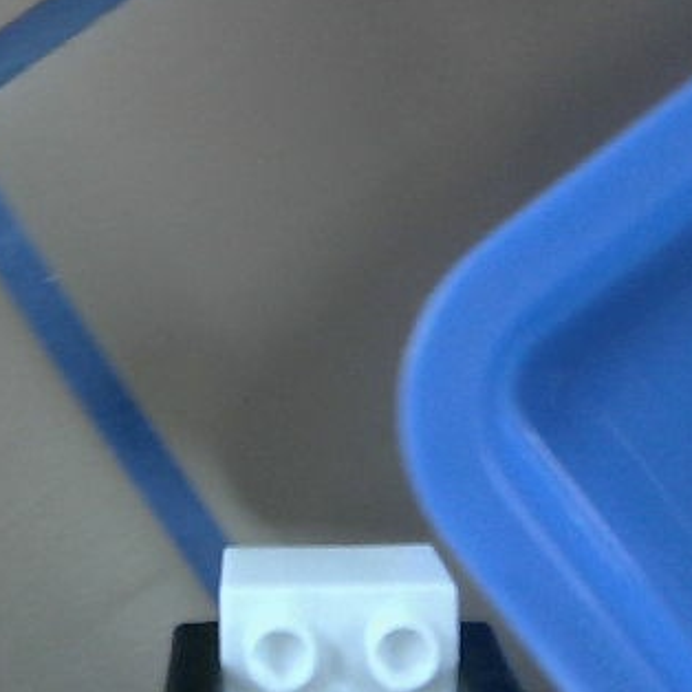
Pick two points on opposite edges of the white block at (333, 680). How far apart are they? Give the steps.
True size ≈ 3.1 cm
Edges: (223, 680), (455, 680)
Size in pixels = 455 − 223 = 232 px
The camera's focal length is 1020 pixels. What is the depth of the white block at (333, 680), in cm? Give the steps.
Distance from the camera = focal length × true size / size in pixels = 1020 × 3.1 / 232 = 13.6 cm
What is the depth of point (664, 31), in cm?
20.9
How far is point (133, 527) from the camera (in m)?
0.223
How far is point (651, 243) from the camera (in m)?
0.209
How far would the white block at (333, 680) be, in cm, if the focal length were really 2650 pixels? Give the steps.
Distance from the camera = focal length × true size / size in pixels = 2650 × 3.1 / 232 = 35.4 cm
